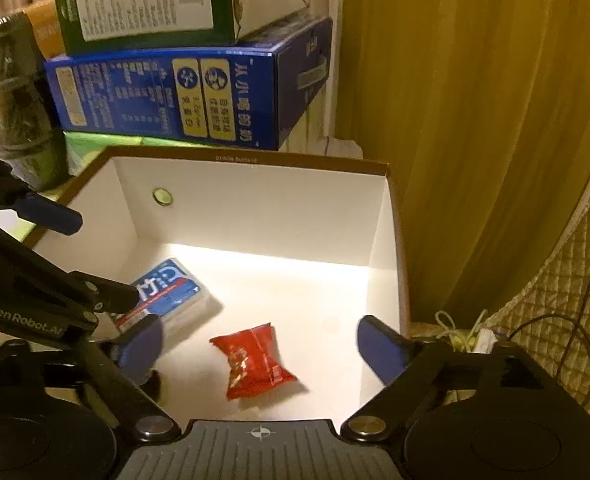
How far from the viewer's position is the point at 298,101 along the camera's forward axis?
34.1 cm

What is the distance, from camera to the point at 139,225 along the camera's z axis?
1.157 ft

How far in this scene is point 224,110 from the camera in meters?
0.297

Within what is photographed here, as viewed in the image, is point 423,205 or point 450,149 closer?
point 450,149

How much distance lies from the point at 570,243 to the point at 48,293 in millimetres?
676

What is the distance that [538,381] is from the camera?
69 mm

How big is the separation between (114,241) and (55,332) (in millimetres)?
214

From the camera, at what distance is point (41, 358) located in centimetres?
6.9

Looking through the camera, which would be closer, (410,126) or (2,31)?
(2,31)

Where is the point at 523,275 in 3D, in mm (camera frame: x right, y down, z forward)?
(514, 80, 695)

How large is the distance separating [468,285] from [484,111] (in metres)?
0.397

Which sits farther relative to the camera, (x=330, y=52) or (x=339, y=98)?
(x=339, y=98)

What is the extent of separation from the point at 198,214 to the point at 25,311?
227 mm

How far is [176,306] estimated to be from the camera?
27.4cm

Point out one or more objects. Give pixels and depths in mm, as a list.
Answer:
- white box (252, 189): 302 mm
- floss box (169, 293): 282 mm
- red packet (252, 359): 246 mm
- dark wrapped bottle (14, 92): 328 mm
- blue carton (188, 96): 296 mm
- small round stud (163, 196): 323 mm

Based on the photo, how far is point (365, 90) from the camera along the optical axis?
0.479 meters

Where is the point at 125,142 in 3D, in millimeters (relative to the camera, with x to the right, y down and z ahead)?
(-180, -105, 349)

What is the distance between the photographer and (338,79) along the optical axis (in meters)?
0.470
